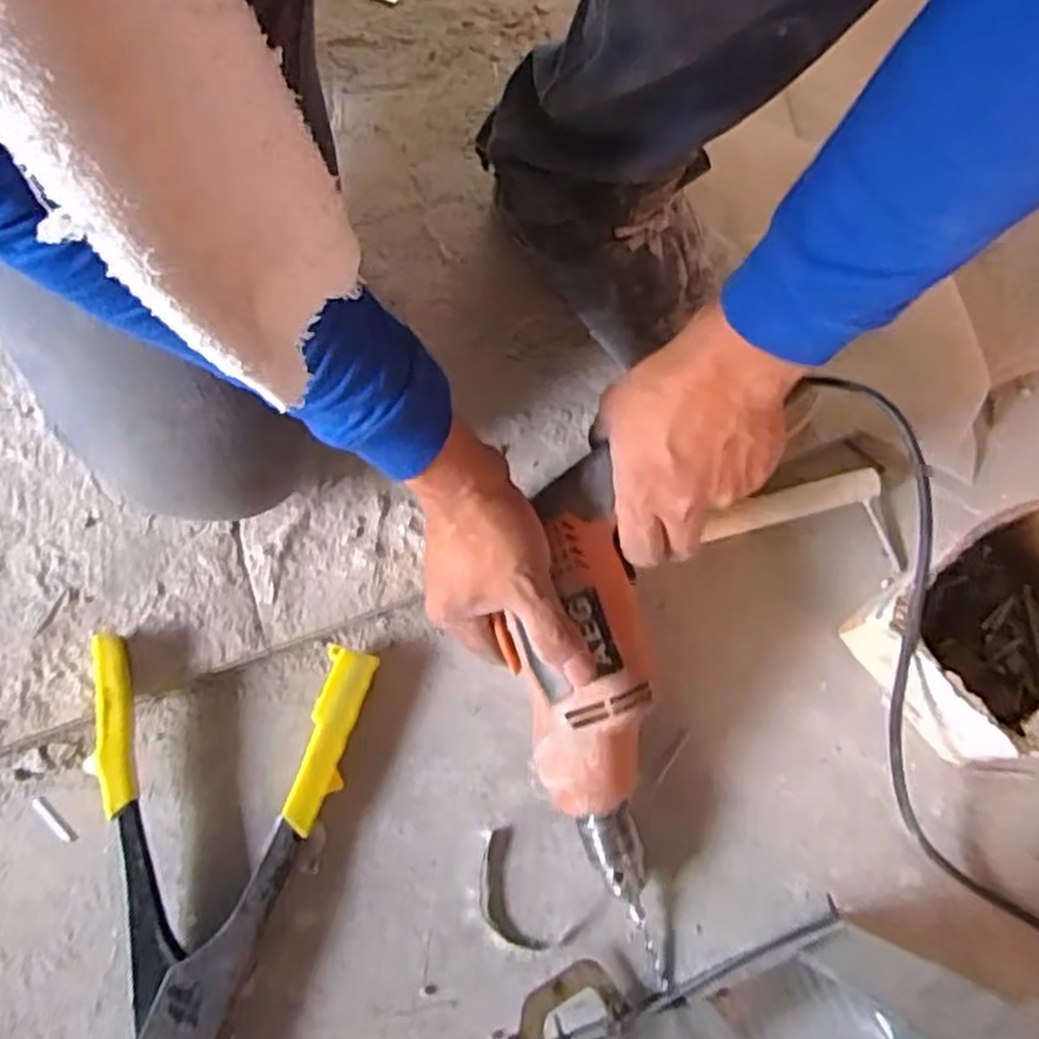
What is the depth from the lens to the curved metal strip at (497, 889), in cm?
46.8
